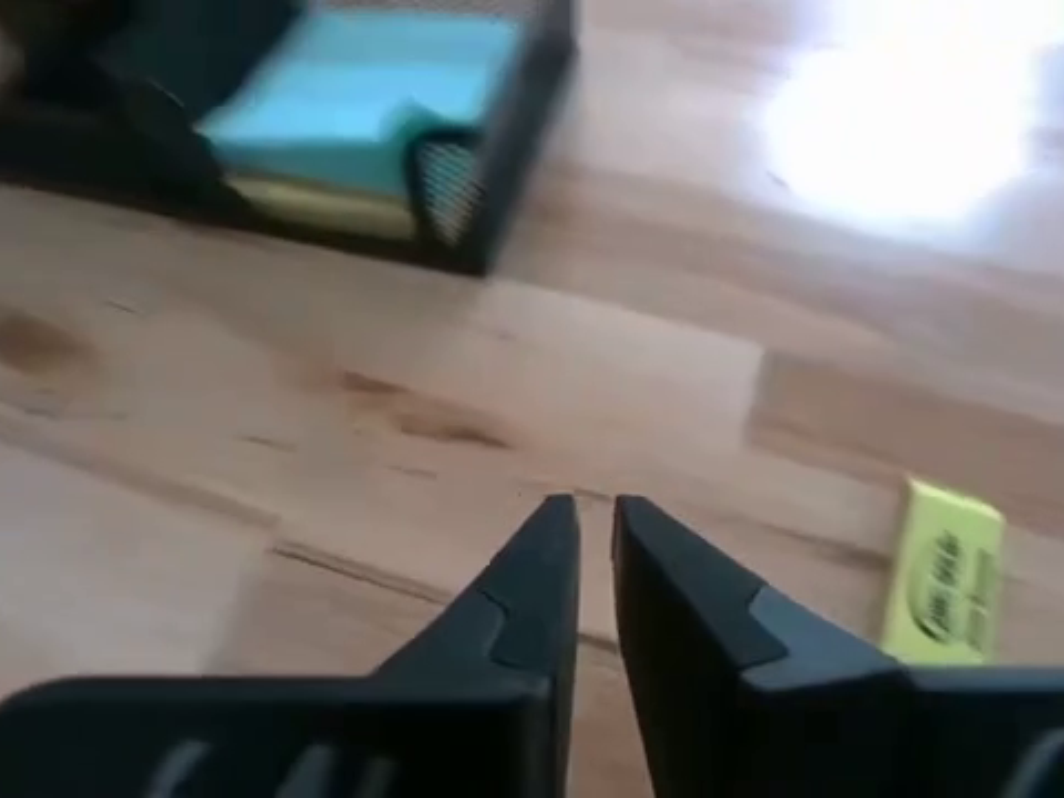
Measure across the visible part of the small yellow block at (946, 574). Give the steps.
Actual size ≈ 2.4 cm
Opposite edges: (891, 568), (998, 581)
Apparent size = √((998 - 891)² + (581 - 568)²) = 108 px
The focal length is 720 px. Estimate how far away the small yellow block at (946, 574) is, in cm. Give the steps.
Depth = focal length × actual size / apparent size = 720 × 2.4 / 108 = 16.0 cm
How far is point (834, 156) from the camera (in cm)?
23.8
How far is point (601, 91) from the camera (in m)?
0.260
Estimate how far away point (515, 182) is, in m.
0.229
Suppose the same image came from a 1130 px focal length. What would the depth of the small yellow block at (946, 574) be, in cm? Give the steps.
Depth = focal length × actual size / apparent size = 1130 × 2.4 / 108 = 25.1 cm
